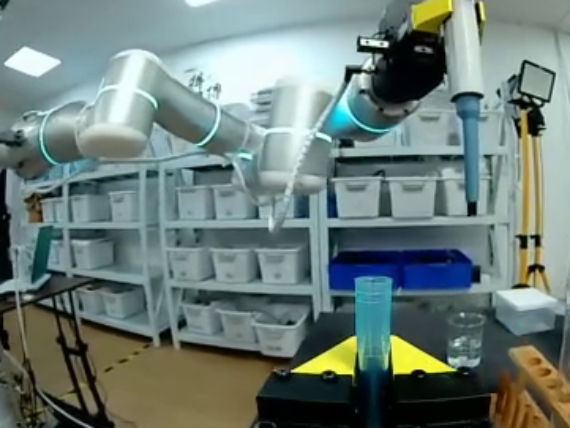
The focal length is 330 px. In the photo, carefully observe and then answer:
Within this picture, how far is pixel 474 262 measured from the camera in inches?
85.30

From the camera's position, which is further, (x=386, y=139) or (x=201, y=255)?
(x=201, y=255)

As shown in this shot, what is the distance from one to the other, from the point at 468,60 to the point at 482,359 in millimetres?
492

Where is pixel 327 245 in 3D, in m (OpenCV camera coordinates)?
(0.256, 0.190, 2.003)

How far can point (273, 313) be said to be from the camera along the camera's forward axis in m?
2.246

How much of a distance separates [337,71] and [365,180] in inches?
45.74

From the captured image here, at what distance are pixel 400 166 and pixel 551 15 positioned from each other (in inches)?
75.58

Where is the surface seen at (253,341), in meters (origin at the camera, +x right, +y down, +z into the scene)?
(-0.248, 0.852, 2.149)

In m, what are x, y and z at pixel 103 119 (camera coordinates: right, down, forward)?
(-0.310, -0.150, 0.478)

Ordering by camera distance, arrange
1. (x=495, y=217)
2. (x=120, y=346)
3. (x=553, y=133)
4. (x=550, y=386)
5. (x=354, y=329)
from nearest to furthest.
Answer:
(x=550, y=386) < (x=354, y=329) < (x=495, y=217) < (x=553, y=133) < (x=120, y=346)

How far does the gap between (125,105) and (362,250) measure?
2.176 metres

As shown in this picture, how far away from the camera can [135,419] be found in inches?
55.21

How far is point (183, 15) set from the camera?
7.893 feet

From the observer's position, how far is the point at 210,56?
9.411 feet

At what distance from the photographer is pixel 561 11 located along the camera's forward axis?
1.609 metres

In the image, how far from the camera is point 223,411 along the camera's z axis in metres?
1.539

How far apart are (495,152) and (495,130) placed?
0.489ft

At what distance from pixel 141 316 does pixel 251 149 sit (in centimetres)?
250.5

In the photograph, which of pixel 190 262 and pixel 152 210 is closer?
pixel 190 262

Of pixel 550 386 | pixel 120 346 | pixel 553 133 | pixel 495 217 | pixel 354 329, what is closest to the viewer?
pixel 550 386

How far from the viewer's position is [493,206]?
199.8 cm

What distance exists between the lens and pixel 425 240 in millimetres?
2294

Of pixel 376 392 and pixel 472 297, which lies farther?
pixel 472 297
